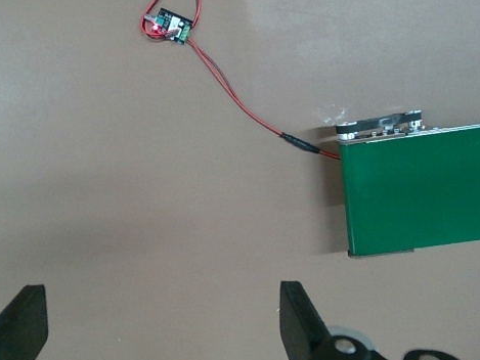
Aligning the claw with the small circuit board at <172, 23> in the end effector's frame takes 2 cm to the left and 19 cm up.
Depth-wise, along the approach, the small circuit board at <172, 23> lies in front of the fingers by 40 cm.
